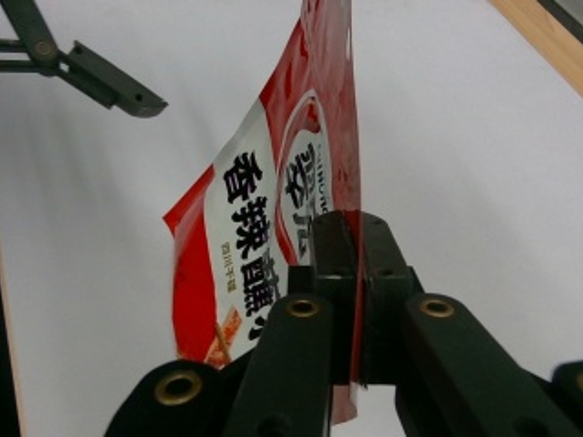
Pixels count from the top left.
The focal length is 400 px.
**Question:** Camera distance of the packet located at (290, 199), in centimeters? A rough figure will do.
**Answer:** Approx. 17 centimeters.

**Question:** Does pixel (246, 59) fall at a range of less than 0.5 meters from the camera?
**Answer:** Yes.

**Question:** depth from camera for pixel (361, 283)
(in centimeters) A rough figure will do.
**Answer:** Approx. 8 centimeters.

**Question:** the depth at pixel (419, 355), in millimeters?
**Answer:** Approx. 63 millimeters.

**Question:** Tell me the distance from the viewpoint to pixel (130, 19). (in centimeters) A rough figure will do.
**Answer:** Approx. 39 centimeters.

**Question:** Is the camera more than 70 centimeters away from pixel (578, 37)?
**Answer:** Yes.

